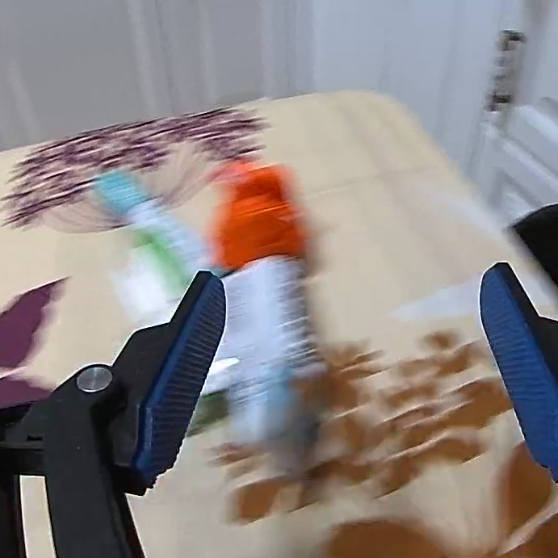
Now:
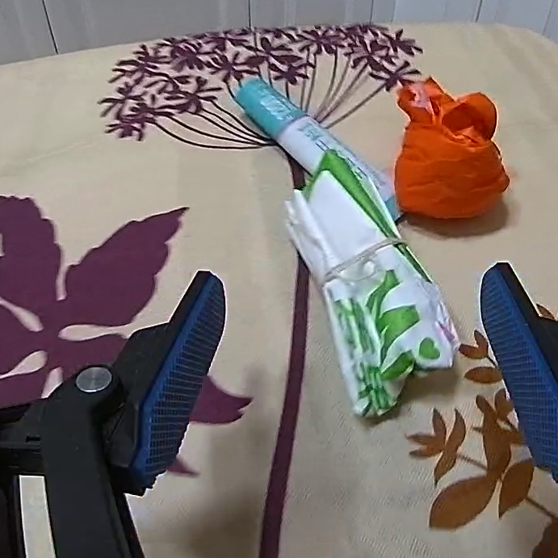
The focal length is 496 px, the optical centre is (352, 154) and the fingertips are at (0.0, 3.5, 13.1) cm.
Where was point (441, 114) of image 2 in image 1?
[239, 187]
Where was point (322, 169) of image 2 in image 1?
[142, 244]
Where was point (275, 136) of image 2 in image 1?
[124, 219]
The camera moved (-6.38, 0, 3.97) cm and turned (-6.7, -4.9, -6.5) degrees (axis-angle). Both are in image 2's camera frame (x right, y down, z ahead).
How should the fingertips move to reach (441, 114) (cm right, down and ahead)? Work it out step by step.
In image 1: (239, 187)
Lens distortion: small
Without the rotation = (239, 187) rotated by (6.7, 4.9, 6.5) degrees = (283, 119)
Disparity in x = 283 - 441 = -158 px
Pixels from centre = 283 - 352 = -69 px
Depth = (focal length * move right - pixels from centre * move ahead) / disparity = (496 * (-6.38) - (-69) * 3.97) / (-158) = (-3164.48 - (-273.93)) / (-158) = -2890.55 / (-158) = 18.3 cm
Right of the camera = (x - centre x) * depth / focal length = (441 - 352) * 18.3 / 496 = 3.3 cm
Down from the camera = (y - centre y) * depth / focal length = (114 - 154) * 18.3 / 496 = -1.5 cm
Offset = (right, down, depth) - fingertips = (3.3, -1.5, 18.3) - (0.0, 3.5, 13.1) = (3.3, -5.0, 5.2) cm
Would closing now pinch that exact spot? no
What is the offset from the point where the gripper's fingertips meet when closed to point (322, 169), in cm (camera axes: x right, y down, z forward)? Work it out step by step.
In image 1: (142, 244)
Lens distortion: too large to triangulate
Depth: about 16.9 cm
Right of the camera = (x - centre x) * depth / focal length = (322 - 352) * 16.9 / 496 = -1.0 cm
Down from the camera = (y - centre y) * depth / focal length = (169 - 154) * 16.9 / 496 = 0.5 cm
Offset = (right, down, depth) - fingertips = (-1.0, 0.5, 16.9) - (0.0, 3.5, 13.1) = (-1.0, -3.0, 3.8) cm
Would closing now pinch that exact spot? no
